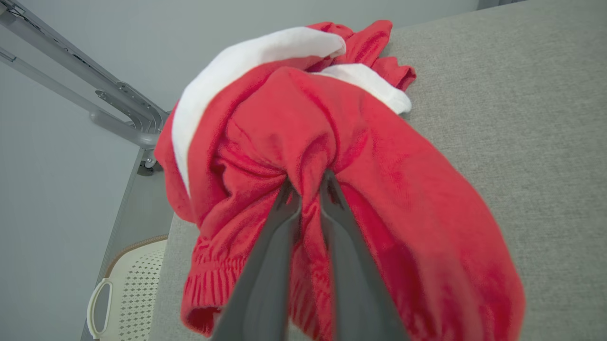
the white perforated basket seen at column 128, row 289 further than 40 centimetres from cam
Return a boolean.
true
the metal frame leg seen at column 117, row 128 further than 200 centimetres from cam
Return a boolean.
false
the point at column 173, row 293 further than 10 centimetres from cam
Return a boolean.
true
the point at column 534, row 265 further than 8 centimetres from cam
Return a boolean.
true
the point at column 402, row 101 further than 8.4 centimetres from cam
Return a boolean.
true
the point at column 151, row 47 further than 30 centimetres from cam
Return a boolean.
true
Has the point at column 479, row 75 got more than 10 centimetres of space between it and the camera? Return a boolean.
true
